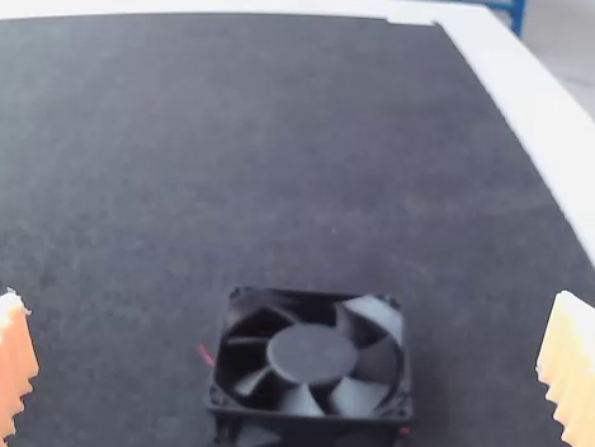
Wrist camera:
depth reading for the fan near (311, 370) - 321 millimeters
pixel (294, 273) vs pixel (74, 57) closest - pixel (294, 273)
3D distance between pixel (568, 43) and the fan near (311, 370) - 3537 millimeters
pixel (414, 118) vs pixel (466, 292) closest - pixel (466, 292)
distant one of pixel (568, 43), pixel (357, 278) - pixel (568, 43)
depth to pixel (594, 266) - 455 millimeters
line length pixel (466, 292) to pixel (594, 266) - 110 millimeters
